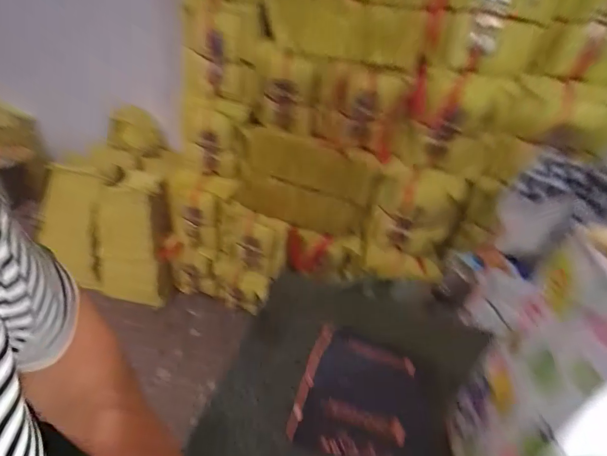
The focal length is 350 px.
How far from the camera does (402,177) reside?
36.63 inches

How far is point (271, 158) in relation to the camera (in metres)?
1.09

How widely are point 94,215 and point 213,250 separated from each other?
495 mm

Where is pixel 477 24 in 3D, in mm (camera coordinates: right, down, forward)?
(392, -457, 791)

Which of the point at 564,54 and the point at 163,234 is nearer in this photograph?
the point at 564,54

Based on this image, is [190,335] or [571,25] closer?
[571,25]

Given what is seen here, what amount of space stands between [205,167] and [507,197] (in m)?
0.96

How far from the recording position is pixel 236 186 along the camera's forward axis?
126.6 cm

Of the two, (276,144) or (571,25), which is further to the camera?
(276,144)

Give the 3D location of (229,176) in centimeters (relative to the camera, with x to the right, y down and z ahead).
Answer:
(-26.3, -18.4, 125.3)

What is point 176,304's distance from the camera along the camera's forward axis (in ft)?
4.72

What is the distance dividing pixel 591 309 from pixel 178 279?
1429 millimetres

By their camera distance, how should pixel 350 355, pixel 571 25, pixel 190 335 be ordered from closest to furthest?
pixel 350 355
pixel 571 25
pixel 190 335

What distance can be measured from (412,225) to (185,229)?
833 mm

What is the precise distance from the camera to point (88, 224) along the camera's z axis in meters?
1.38

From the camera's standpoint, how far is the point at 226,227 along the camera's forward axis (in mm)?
1269

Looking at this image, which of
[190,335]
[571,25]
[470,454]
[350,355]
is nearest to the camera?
[470,454]

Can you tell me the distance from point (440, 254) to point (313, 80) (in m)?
0.64

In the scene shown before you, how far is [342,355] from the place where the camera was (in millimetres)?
429

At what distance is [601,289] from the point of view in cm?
20.8

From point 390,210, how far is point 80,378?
855mm

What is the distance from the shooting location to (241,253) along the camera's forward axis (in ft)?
4.21

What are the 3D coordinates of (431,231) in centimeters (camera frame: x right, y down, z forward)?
(36.8, 0.9, 101.1)
